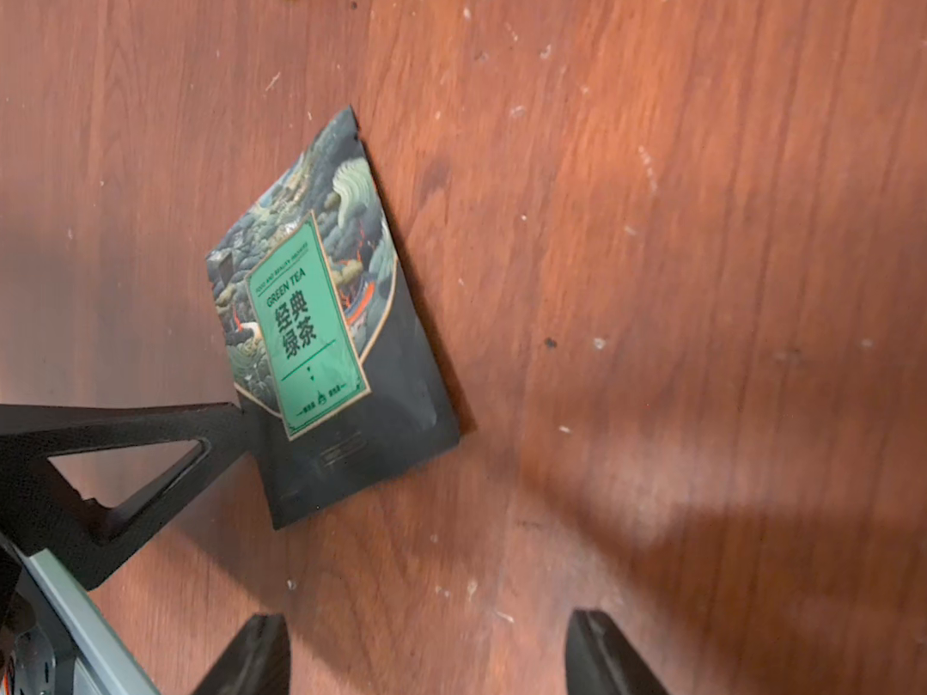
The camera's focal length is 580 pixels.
<question>What's the horizontal offset of the green-labelled black-edged tea sachet located at <334, 370> from the tool tip in this view?
A) left: 0.027 m B) right: 0.027 m</question>
<answer>A)</answer>
<question>Along the gripper's forward direction, how far do the fingertips have left to the green-labelled black-edged tea sachet located at <334, 370>?
A) 0.073 m B) 0.114 m</question>
<answer>A)</answer>
